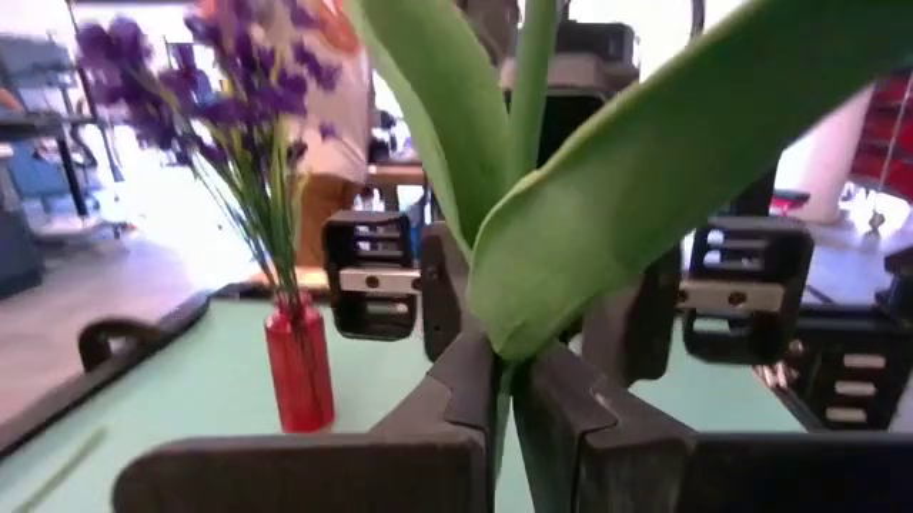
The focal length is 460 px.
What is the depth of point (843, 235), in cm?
360.0
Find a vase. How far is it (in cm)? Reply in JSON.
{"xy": [296, 335], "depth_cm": 40.6}
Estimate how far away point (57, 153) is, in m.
3.507
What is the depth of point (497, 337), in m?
0.088
